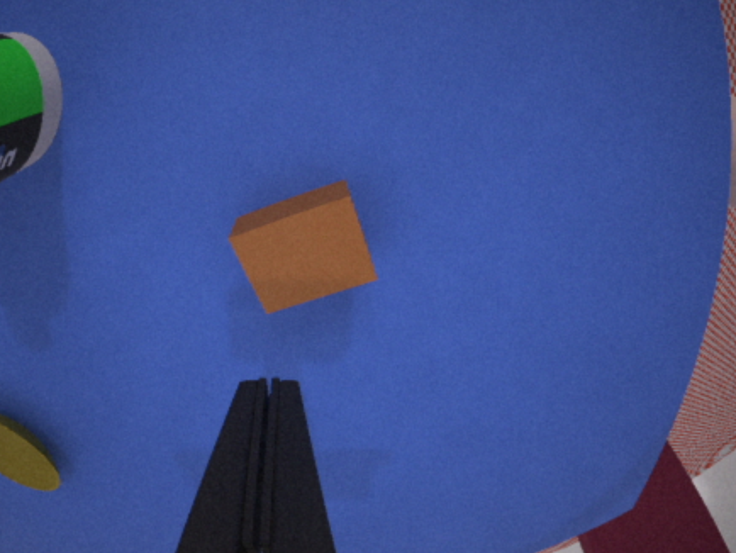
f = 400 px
Prompt: Along the approach axis only, how far from the fingertips to the bowl at (x=9, y=448), in millimeters? Number only.
Response: 95

Prompt: How far forward is the block at (x=302, y=248), measured from the fingertips along where the gripper points, in millimeters? Number only.
Response: 76

Prompt: How far are the fingers' ends from pixel (x=46, y=109), in millimeters? Number only.
Response: 145

Prompt: Report the distance pixel (x=172, y=160) lies ahead of the fingertips along the gripper's heading. Give it in millimeters. Number only.
Response: 97

Prompt: How far is the block at (x=302, y=248) laterally from where the fingertips are, in millimeters?
Response: 6 to the right

Prompt: How far apart sideways are the gripper tips and the bowl at (x=9, y=448), and in what direction, in millimeters?
Response: 273 to the left

